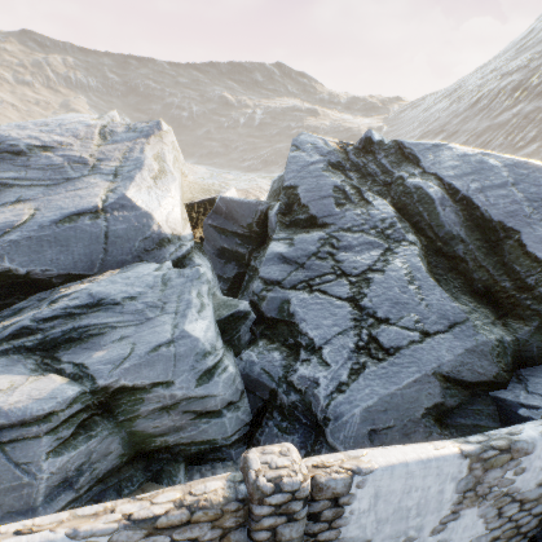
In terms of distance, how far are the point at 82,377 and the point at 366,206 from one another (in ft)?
28.2

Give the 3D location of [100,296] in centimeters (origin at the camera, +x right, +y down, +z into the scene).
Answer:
(-399, 65, 1006)

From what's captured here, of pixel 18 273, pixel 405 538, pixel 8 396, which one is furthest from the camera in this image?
pixel 18 273

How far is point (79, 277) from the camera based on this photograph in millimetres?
12047

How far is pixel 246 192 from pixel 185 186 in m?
61.1

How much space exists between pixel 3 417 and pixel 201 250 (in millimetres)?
10427

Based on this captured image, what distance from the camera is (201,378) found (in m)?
8.43

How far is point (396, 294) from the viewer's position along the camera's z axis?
31.0 feet

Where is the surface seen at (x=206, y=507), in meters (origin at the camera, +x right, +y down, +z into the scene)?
(-0.70, 2.61, 4.43)

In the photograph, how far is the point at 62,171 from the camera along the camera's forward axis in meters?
14.9

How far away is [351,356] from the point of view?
854 centimetres

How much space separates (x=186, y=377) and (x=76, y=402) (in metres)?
1.97

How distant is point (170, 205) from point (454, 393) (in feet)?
34.5

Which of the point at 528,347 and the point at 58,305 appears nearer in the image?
the point at 528,347

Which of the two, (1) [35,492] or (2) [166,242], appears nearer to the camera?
(1) [35,492]

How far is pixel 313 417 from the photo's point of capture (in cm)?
839

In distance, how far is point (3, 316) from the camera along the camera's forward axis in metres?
11.2

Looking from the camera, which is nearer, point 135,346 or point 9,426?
point 9,426

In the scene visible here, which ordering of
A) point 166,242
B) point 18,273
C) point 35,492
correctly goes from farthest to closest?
point 166,242
point 18,273
point 35,492

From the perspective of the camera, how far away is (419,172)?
1256 centimetres

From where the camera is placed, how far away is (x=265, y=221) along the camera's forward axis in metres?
15.1

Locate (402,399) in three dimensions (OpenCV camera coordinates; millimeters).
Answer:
(2590, 2516, 7756)

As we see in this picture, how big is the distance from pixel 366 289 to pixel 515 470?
487cm
